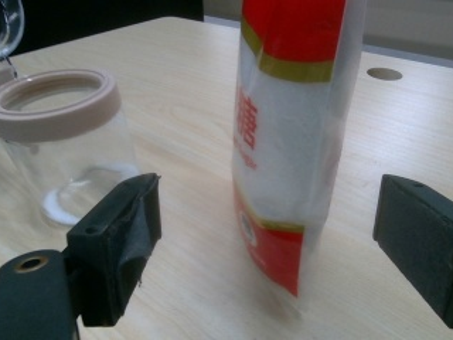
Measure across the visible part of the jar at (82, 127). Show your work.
Physical size ~ 7.8 cm
Edges: (17, 167), (121, 104)
Size in pixels = sqrt((121 - 17)**2 + (167 - 104)**2) = 122 px
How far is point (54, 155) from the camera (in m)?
0.191
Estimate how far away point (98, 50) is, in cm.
56.7
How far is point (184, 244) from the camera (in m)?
0.215
